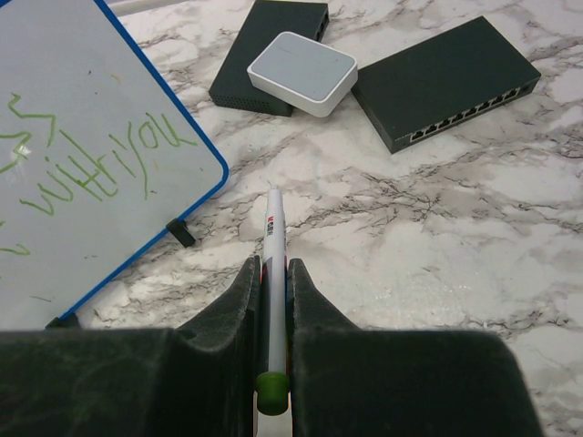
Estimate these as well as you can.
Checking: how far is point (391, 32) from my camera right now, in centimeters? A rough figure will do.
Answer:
43 centimeters from the camera.
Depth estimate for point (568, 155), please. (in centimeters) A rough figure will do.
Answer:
Its depth is about 33 centimeters.
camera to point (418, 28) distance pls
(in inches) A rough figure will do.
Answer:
The camera is 17 inches from point (418, 28).
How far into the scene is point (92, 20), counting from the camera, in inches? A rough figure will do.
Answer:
Roughly 10 inches from the viewpoint.
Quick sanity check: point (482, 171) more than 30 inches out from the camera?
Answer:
no
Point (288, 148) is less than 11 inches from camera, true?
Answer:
no
